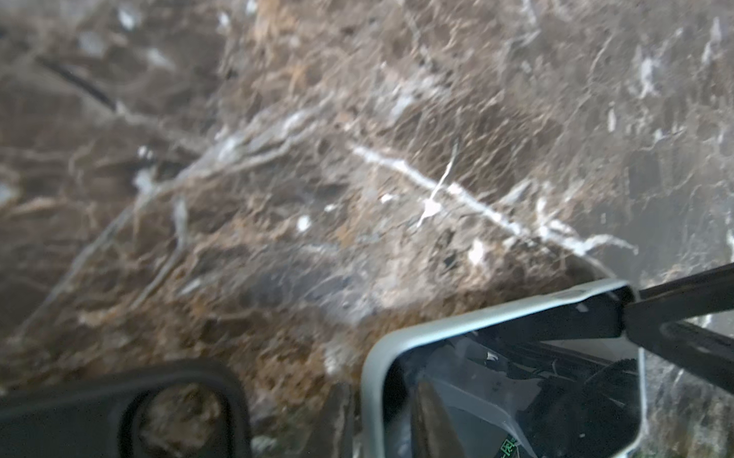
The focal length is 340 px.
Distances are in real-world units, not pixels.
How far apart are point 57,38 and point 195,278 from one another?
5.8cm

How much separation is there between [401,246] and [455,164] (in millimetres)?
37

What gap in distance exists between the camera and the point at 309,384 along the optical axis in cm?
10.3

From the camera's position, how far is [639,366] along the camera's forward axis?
0.166 m

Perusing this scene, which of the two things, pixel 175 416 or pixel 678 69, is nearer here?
pixel 175 416

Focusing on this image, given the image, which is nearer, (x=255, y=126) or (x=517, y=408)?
(x=255, y=126)

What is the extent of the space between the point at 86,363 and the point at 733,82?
1.309 ft

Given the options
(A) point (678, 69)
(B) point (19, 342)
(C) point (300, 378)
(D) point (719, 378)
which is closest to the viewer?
(B) point (19, 342)

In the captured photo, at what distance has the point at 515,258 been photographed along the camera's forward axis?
0.459ft

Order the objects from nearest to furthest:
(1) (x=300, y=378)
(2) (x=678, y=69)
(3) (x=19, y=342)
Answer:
(3) (x=19, y=342)
(1) (x=300, y=378)
(2) (x=678, y=69)

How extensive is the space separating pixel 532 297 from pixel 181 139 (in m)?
0.137

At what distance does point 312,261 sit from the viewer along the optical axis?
10.2cm

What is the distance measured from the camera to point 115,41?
0.264ft

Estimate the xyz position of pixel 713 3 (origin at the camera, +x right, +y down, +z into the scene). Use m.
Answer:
(0.251, -0.152, 0.227)

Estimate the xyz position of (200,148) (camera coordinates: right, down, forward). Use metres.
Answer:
(-0.043, -0.020, 0.089)

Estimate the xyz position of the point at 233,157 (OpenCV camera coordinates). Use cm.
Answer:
(-3.5, -1.8, 9.2)

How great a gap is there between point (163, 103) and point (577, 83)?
173mm

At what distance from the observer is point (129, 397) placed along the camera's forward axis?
0.264 ft

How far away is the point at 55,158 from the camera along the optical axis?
0.252ft

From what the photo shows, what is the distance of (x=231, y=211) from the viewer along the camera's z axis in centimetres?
9.2

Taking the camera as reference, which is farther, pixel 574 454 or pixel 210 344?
pixel 574 454

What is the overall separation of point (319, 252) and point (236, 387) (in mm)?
38

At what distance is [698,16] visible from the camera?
0.215m
